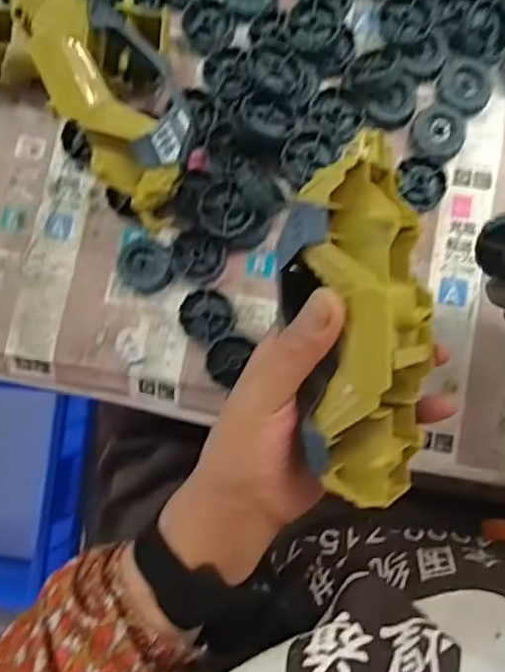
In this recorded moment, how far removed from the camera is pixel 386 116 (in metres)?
0.38

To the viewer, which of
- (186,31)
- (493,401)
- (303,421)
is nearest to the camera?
(303,421)

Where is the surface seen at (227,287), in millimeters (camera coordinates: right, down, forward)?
(-13, -35, 405)

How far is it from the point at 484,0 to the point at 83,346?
0.38m

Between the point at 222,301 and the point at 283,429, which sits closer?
the point at 283,429

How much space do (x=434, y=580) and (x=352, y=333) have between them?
17.0 cm

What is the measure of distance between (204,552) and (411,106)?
12.47 inches

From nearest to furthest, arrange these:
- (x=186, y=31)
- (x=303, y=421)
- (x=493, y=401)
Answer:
(x=303, y=421) < (x=493, y=401) < (x=186, y=31)

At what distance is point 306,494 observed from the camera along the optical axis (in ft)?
0.99

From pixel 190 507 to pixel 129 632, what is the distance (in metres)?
0.07

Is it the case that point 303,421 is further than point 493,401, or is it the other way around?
point 493,401

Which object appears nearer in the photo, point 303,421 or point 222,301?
point 303,421

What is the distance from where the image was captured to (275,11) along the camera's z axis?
1.336 feet

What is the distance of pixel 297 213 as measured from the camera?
0.27 metres

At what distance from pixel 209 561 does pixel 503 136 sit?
13.32 inches

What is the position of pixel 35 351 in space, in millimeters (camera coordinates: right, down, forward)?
(-152, 11, 445)

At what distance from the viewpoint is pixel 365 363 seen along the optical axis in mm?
249

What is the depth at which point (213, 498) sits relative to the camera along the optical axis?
0.29 metres

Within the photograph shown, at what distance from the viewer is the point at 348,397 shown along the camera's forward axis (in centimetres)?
25.6

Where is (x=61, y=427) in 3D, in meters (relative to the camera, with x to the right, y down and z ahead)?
(-0.327, 0.163, 1.085)

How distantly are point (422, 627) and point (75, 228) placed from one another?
0.35m

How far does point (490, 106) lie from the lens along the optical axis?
14.78 inches

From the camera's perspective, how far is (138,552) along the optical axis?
1.031 feet
